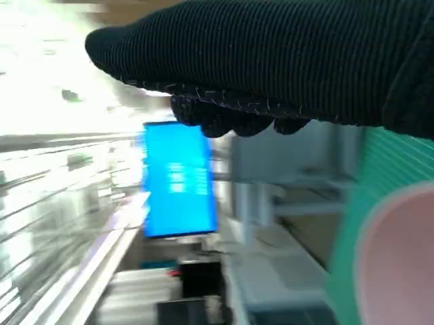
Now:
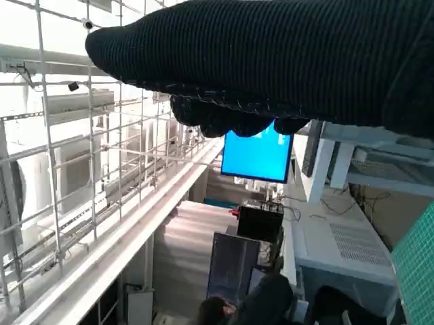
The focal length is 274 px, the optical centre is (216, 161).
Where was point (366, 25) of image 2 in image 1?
on the gripper
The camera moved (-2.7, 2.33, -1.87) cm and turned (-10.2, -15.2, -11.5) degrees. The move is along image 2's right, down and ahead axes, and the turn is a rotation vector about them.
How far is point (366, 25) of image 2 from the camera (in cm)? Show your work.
Match in image 1: it moves with the camera, so can't triangulate
Depth by eye ≈ 5.2 cm
